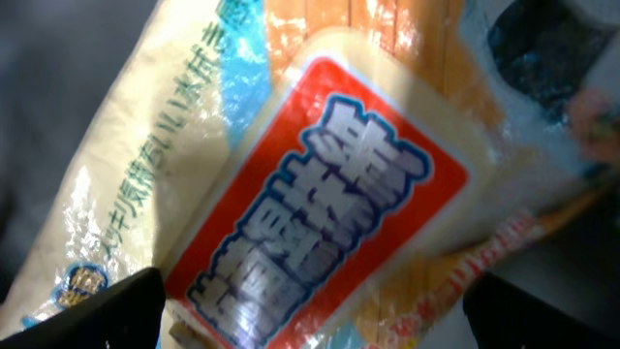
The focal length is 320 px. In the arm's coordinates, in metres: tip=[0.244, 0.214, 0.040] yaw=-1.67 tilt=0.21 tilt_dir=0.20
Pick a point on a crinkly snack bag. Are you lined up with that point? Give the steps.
Crinkly snack bag: pixel (329, 184)
Spot straight below the gripper: (309, 286)
Gap right in the image ≈ 0.006 m
Gap up in the image ≈ 0.032 m
Image right, in the arm's axes = (cos(yaw), sin(yaw)) = (cos(-1.67), sin(-1.67)) = (-0.099, -0.995)
Image up, in the arm's axes = (-sin(yaw), cos(yaw)) = (0.995, -0.099)
Move = gap right × image right + gap up × image up = 0.006 × (-0.099, -0.995) + 0.032 × (0.995, -0.099) = (0.031, -0.009) m
New position = tip + move = (0.244, 0.214) + (0.031, -0.009) = (0.275, 0.205) m
Length of the move = √(0.031² + (-0.009)²) = 0.032 m
Lined up (within 0.02 m)? 0.032 ≥ 0.02, so no
